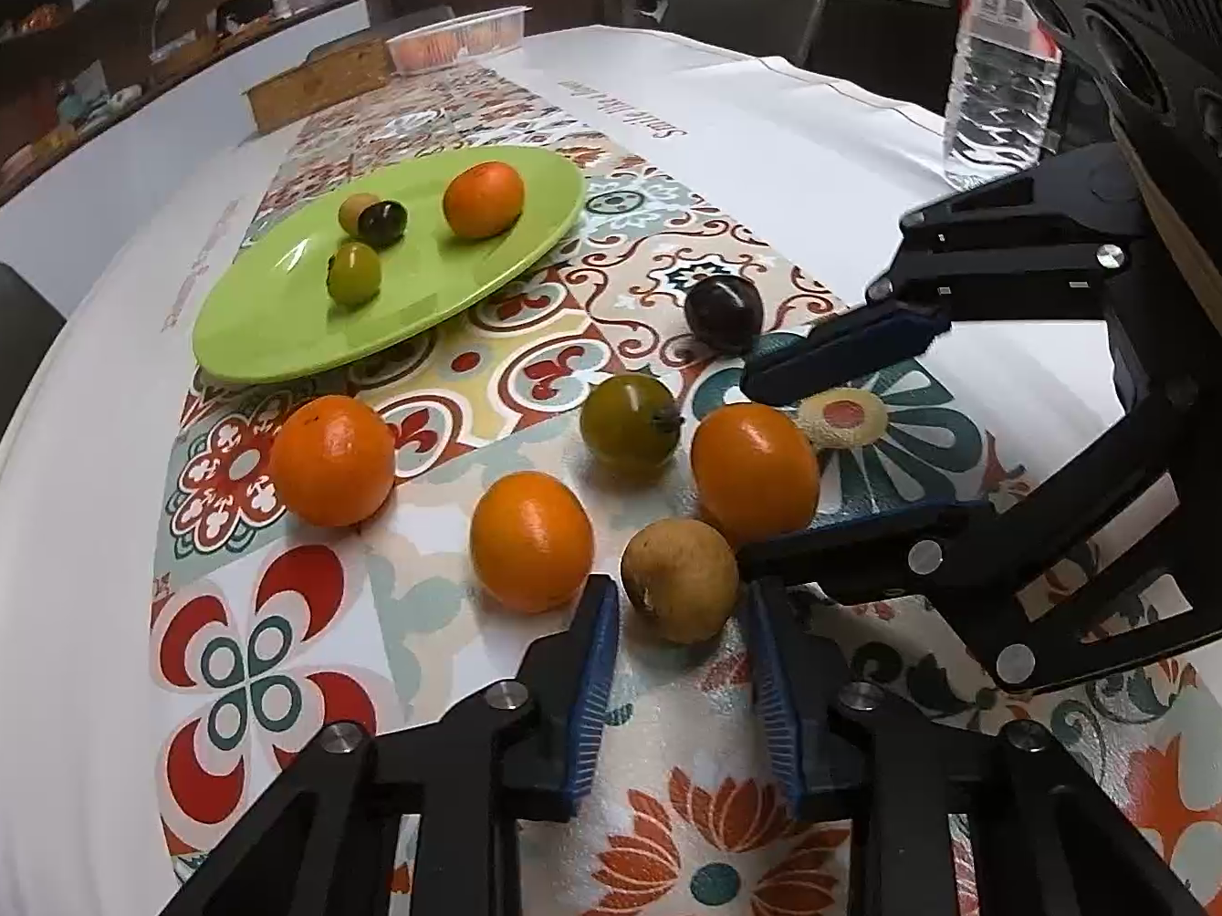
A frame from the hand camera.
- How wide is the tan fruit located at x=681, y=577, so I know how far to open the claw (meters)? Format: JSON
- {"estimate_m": 0.024}
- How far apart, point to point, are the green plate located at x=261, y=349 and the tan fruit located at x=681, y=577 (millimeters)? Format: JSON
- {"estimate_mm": 209}
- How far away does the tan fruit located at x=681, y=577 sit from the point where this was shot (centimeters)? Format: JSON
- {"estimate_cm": 11.3}
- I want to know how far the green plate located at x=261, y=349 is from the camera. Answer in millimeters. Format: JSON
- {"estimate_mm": 190}
